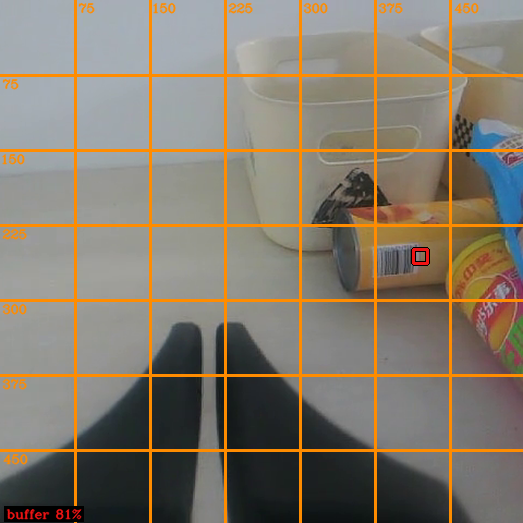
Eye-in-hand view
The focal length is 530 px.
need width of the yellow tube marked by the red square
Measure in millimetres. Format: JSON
{"estimate_mm": 63}
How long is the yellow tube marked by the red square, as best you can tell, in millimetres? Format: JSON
{"estimate_mm": 114}
